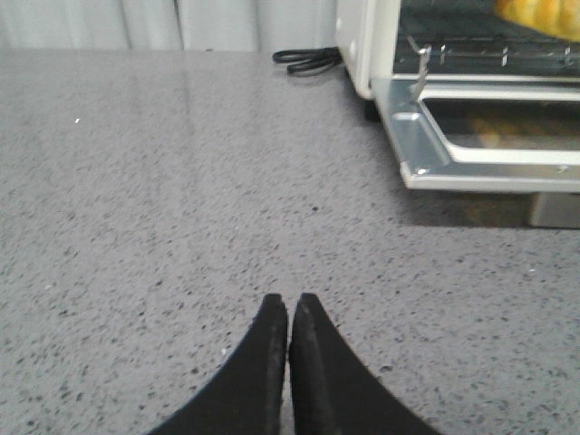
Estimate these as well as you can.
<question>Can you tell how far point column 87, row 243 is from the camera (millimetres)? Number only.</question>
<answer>244</answer>
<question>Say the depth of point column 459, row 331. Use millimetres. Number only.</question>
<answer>193</answer>
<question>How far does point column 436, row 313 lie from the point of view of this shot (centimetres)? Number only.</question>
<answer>20.1</answer>
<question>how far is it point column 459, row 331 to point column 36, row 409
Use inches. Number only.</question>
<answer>6.6</answer>
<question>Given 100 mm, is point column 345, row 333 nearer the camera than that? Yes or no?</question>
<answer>no</answer>
